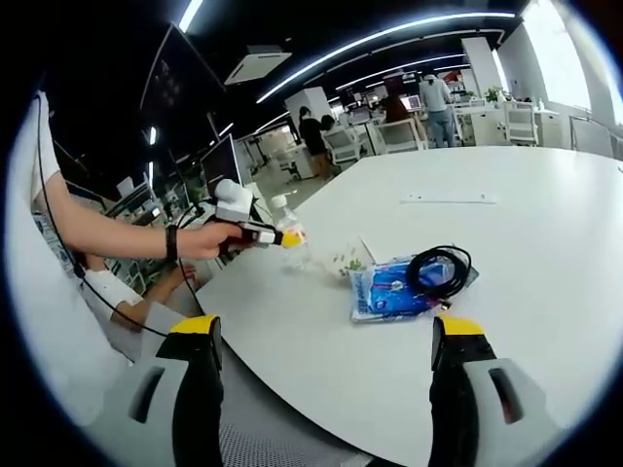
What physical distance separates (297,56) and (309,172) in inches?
105.38

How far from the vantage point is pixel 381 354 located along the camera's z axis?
23.3 cm

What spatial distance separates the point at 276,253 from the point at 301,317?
273mm

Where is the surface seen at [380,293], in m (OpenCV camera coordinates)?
(0.092, 0.103, 0.301)

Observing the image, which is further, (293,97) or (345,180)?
(293,97)

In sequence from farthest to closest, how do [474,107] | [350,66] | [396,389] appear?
[350,66] → [474,107] → [396,389]

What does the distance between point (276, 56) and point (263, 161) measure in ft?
9.251

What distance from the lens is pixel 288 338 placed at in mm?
312

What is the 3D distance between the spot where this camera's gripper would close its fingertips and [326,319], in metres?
0.220

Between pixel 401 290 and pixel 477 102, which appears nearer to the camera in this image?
pixel 401 290

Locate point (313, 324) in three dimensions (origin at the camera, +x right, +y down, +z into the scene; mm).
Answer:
(-12, 165, 323)

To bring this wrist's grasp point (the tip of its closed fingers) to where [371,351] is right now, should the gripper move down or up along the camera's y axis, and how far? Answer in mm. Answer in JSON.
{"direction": "down", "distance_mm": 118}

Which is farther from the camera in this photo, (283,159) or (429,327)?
(283,159)

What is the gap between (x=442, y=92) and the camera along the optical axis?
6.109ft

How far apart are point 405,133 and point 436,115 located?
0.785 meters

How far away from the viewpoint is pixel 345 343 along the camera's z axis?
0.269 meters

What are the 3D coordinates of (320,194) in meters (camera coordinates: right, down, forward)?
(-0.002, -0.149, 0.909)

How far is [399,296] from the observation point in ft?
0.931

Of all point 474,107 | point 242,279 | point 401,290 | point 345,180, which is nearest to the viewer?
point 401,290

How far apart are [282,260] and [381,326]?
0.337 metres

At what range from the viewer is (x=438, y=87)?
1825 mm

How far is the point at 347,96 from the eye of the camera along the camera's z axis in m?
3.193

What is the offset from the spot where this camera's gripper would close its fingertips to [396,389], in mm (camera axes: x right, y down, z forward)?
(80, 141, 51)

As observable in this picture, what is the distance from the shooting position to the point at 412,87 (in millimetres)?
2460

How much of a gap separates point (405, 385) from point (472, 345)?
184 millimetres

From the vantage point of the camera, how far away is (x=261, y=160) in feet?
16.079

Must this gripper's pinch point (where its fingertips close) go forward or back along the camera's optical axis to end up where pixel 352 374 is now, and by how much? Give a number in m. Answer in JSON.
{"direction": "forward", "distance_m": 0.093}
